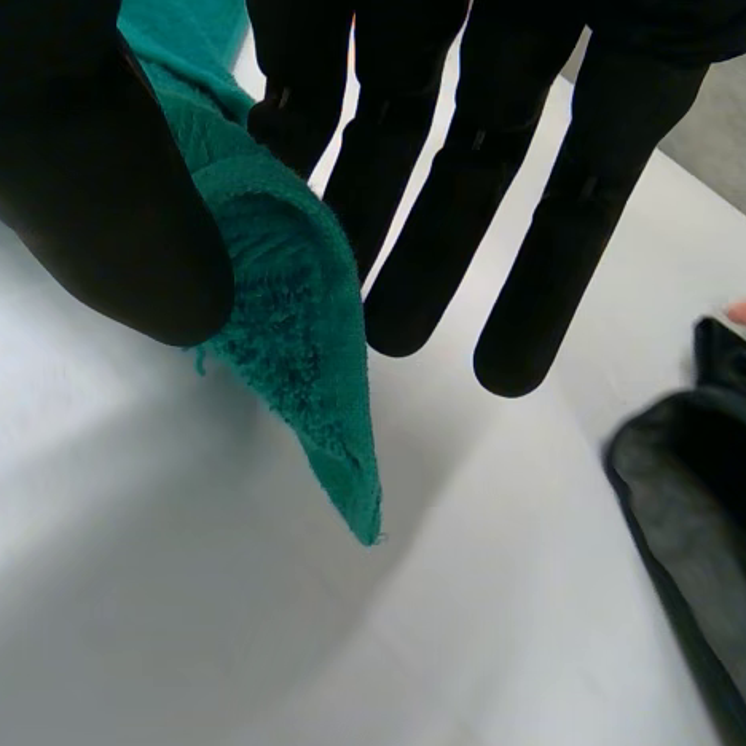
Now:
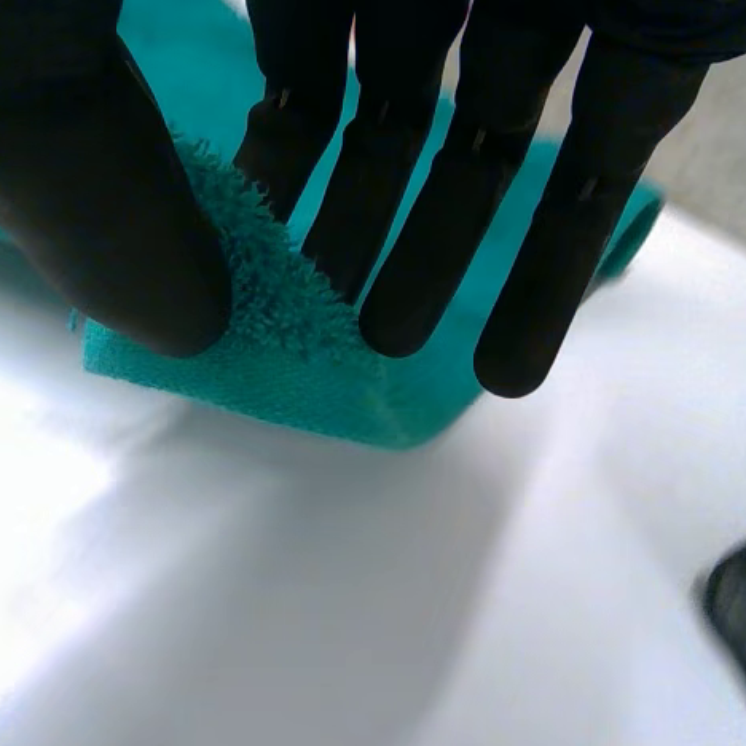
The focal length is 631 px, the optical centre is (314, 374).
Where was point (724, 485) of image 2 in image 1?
[645, 378]
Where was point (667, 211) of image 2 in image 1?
[661, 147]
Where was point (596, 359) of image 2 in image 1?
hidden
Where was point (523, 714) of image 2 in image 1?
[459, 499]
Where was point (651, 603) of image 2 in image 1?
[566, 447]
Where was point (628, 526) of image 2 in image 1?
[561, 395]
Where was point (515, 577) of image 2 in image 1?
[467, 415]
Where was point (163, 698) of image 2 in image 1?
[217, 452]
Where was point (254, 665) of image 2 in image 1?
[277, 442]
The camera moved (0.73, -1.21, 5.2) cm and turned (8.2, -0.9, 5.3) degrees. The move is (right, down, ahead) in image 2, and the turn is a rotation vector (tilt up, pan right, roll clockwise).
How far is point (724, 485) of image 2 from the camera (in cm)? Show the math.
Same point in image 1: (645, 378)
Lens distortion: small
Without the rotation = (645, 378) rotated by (-8.2, 0.9, -5.3) degrees = (664, 438)
Shift in x = 664 - 724 = -60 px
Pixels from centre = 664 - 314 = 350 px
Depth = (focal length · move right - pixels from centre · move ahead) / shift = (631 · 0.73 - 350 · 5.2) / (-60) = (460.63 - 1820) / (-60) = -1359.37 / (-60) = 22.7 cm
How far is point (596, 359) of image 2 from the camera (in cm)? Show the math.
Same point in image 1: hidden, so can't triangulate
Depth by eye ≈ 26.1 cm
